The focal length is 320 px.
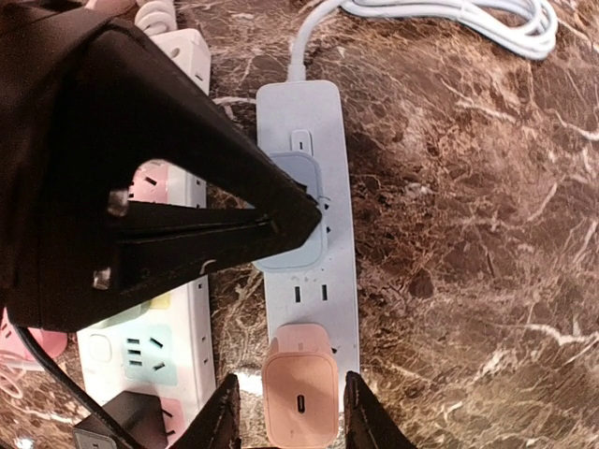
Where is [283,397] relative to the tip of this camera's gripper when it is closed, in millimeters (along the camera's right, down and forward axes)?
(-3, 10, 11)

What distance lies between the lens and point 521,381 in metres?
0.164

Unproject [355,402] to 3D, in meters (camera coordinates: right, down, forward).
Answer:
(0.017, 0.047, 0.075)

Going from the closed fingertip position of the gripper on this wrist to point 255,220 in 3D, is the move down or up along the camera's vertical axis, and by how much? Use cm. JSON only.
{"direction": "up", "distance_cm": 5.3}

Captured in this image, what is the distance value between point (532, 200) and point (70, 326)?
245mm

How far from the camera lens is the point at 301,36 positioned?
159 mm

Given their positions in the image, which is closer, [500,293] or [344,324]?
[344,324]

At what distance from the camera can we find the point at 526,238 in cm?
17.2

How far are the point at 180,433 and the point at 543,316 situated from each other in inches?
9.49

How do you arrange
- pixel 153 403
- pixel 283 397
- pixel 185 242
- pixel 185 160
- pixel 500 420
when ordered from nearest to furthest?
1. pixel 185 160
2. pixel 185 242
3. pixel 283 397
4. pixel 153 403
5. pixel 500 420

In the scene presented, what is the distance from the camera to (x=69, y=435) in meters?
0.175

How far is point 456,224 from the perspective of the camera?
0.574 ft

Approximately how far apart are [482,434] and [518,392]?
0.038 meters

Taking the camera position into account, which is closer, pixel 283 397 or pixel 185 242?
pixel 185 242

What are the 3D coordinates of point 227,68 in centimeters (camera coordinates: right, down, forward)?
(-4.1, -10.1, 18.9)

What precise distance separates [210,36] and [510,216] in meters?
0.234

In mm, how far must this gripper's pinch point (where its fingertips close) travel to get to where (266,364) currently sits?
16

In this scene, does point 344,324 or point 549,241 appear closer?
point 344,324

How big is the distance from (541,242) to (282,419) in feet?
0.637

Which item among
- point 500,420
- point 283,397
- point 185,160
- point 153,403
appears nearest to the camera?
point 185,160

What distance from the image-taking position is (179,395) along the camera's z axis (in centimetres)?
14.5

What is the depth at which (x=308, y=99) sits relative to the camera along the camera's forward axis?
0.156 m

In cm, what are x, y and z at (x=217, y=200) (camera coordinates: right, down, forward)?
(-4.3, -1.4, 18.3)

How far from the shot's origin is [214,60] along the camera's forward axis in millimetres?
190

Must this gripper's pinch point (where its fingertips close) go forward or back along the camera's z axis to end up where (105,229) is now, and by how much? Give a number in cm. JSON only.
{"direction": "back", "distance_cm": 4.2}

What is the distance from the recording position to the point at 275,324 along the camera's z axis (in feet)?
0.491

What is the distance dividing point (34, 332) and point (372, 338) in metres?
0.214
